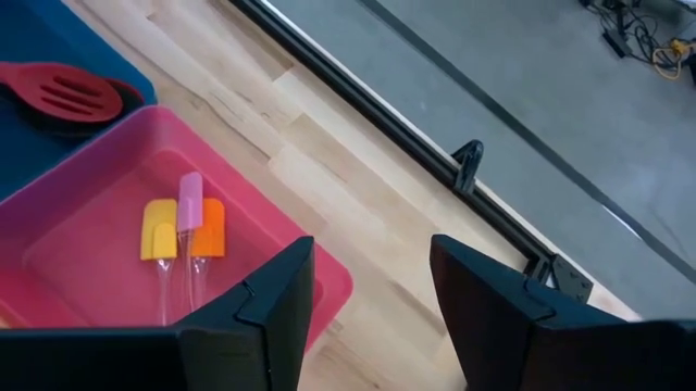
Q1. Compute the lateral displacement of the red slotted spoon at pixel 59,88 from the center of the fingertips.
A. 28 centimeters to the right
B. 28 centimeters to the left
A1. B

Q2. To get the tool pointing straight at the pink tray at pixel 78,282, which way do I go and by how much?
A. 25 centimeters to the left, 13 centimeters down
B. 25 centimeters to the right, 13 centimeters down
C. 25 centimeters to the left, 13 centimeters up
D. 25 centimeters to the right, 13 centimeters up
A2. A

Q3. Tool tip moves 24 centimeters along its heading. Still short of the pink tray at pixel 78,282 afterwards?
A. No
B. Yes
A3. A

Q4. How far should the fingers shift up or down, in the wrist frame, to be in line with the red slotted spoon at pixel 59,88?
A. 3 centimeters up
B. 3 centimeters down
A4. A

